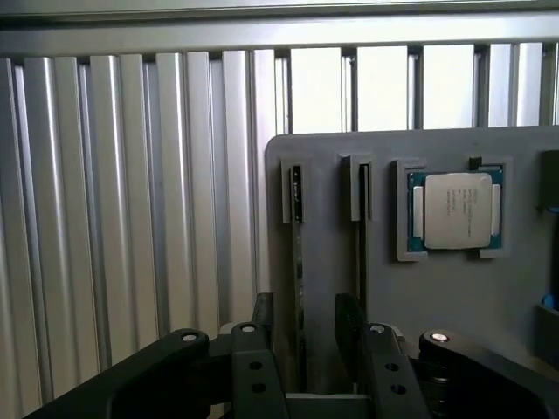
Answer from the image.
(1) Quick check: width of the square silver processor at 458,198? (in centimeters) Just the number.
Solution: 3.7
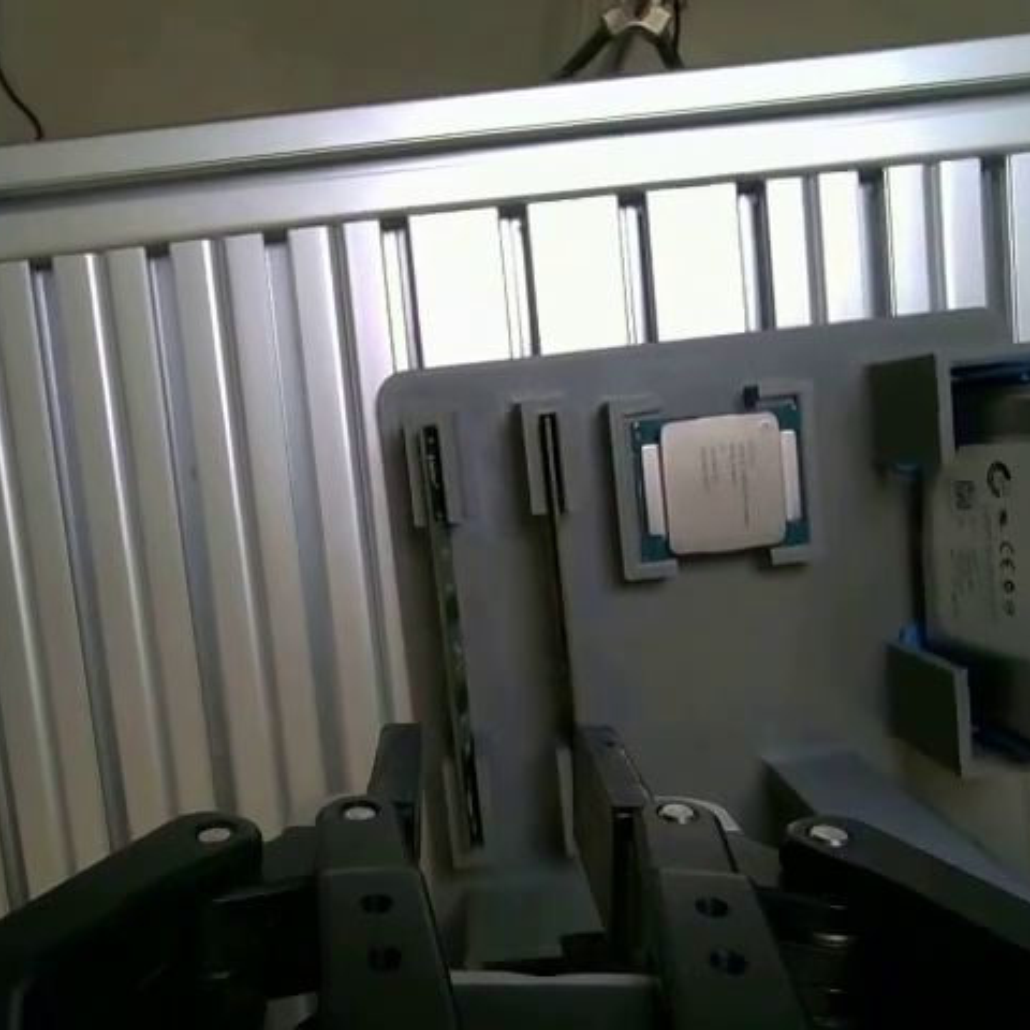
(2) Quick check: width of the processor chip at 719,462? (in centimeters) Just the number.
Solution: 3.8
